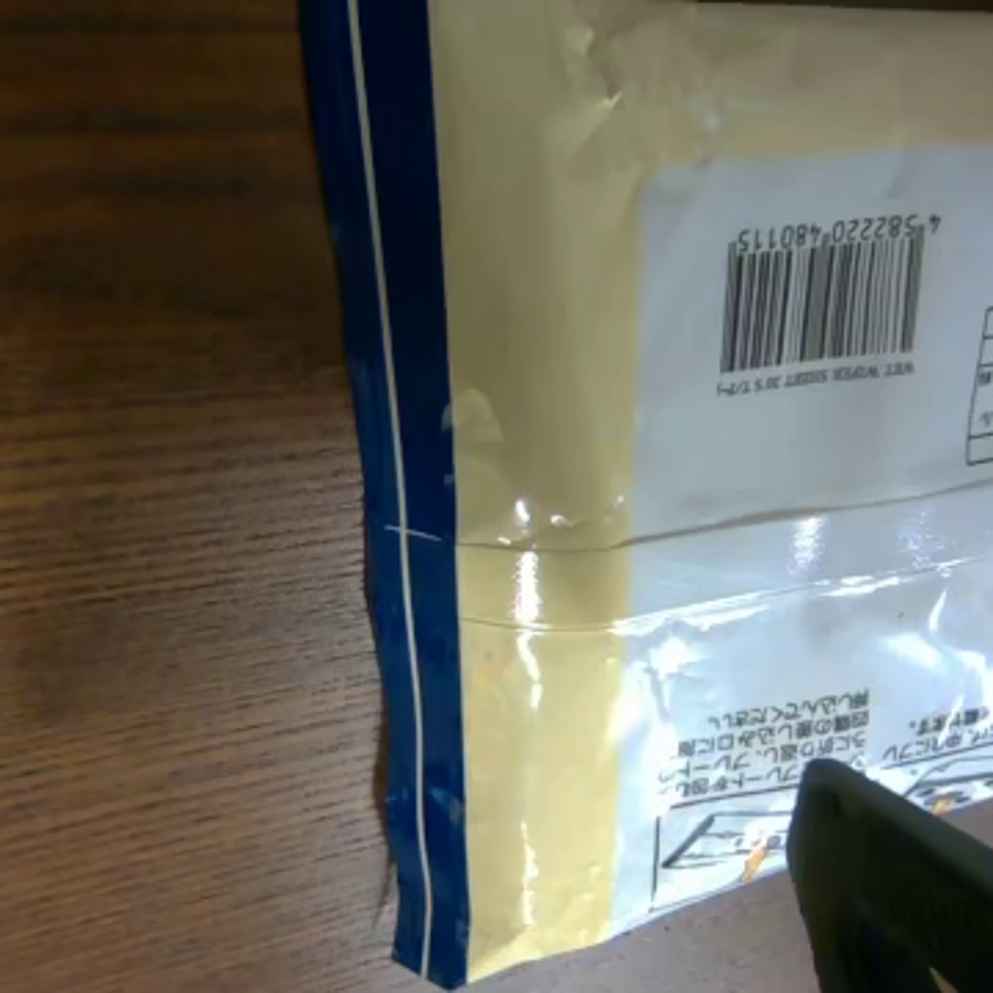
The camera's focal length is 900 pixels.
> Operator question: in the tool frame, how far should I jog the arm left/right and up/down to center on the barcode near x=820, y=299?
Right 0.050m, up 0.048m
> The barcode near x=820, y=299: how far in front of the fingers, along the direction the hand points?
0.030m
